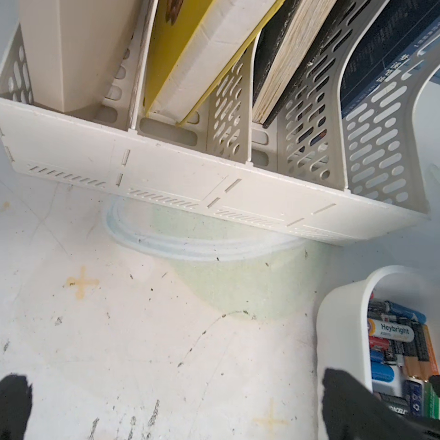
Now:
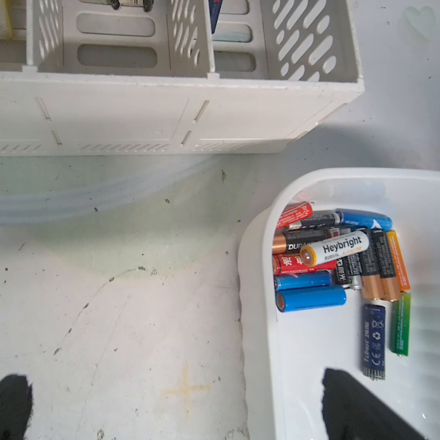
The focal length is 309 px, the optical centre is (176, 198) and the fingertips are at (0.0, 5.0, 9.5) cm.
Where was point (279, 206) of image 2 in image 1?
[369, 284]
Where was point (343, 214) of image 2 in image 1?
[391, 304]
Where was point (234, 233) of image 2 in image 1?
[312, 300]
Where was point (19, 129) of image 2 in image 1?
[198, 192]
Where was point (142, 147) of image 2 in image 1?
[258, 221]
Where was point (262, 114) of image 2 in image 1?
[358, 220]
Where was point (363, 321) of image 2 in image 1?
[404, 394]
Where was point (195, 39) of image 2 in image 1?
[324, 162]
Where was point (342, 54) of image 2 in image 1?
[413, 192]
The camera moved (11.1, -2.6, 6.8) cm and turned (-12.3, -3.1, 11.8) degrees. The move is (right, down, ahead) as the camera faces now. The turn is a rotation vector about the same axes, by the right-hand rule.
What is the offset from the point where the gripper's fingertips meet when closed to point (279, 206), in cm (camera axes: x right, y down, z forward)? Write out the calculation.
In image 1: (369, 284)
Lens distortion: small
With the camera's turn undone = (369, 284) rotated by (12.3, 3.1, -11.8) degrees = (395, 175)
Shift in x = 395 - 279 = 116 px
Pixels from centre = 395 - 176 = 219 px
Depth = (focal length * move right - pixels from centre * move ahead) / shift = (309 * 11.1 - 219 * 6.8) / 116 = (3429.9 - 1489.2) / 116 = 1940.7 / 116 = 16.7 cm
Right of the camera = (x - centre x) * depth / focal length = (279 - 176) * 16.7 / 309 = 5.6 cm
Down from the camera = (y - centre y) * depth / focal length = (206 - 198) * 16.7 / 309 = 0.4 cm
Offset = (right, down, depth) - fingertips = (5.6, 0.4, 16.7) - (0.0, 5.0, 9.5) = (5.6, -4.6, 7.2) cm
Is that point where the fingertips would close? no
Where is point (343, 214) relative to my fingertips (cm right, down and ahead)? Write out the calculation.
In image 1: (391, 304)
Lens distortion: small
With the camera's turn undone = (391, 304) rotated by (12.3, 3.1, -11.8) degrees = (419, 190)
Shift in x = 419 - 343 = 76 px
Pixels from centre = 419 - 176 = 243 px
Depth = (focal length * move right - pixels from centre * move ahead) / shift = (309 * 11.1 - 243 * 6.8) / 76 = (3429.9 - 1652.4) / 76 = 1777.5 / 76 = 23.4 cm
Right of the camera: about 12.8 cm
Down from the camera: about 1.1 cm
Offset = (right, down, depth) - fingertips = (12.8, 1.1, 23.4) - (0.0, 5.0, 9.5) = (12.8, -3.9, 13.9) cm
Is that point where the fingertips would close? no
